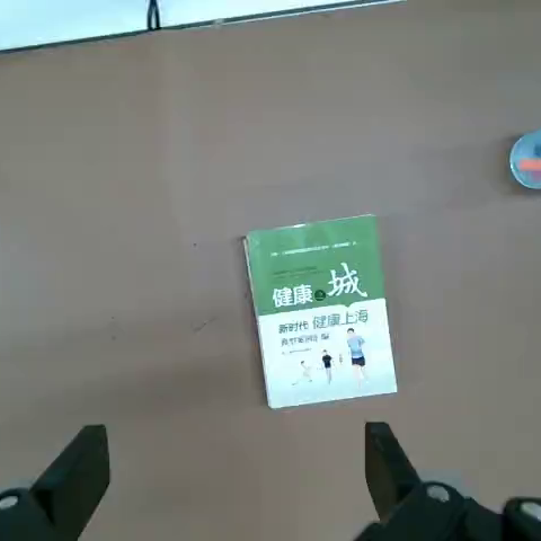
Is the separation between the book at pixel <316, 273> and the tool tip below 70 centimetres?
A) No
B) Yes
B

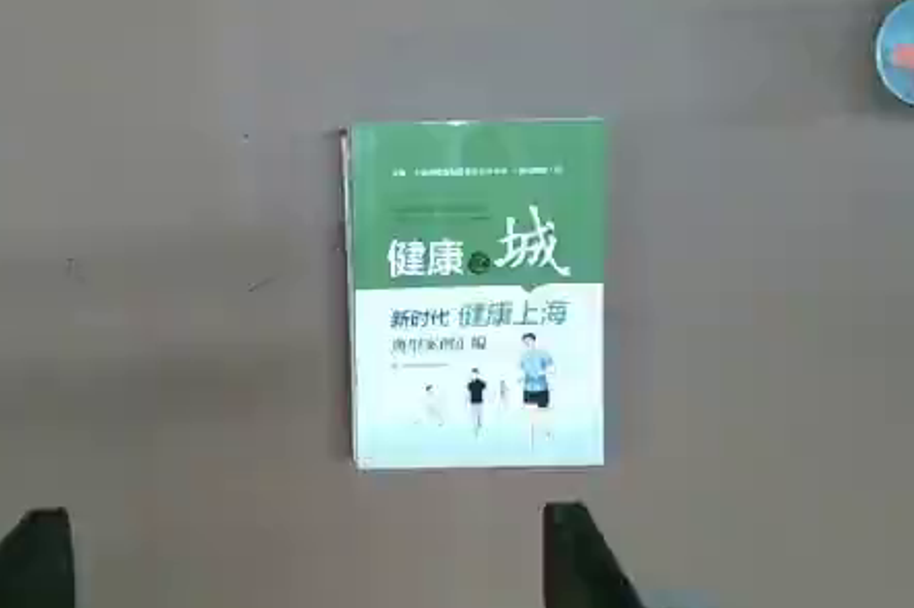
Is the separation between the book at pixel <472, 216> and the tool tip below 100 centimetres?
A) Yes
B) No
A

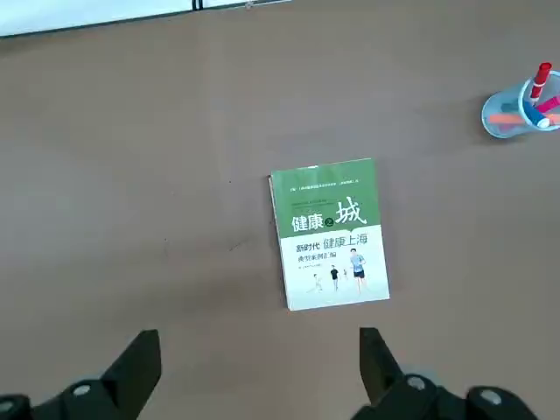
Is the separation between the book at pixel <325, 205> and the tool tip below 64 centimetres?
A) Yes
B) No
A

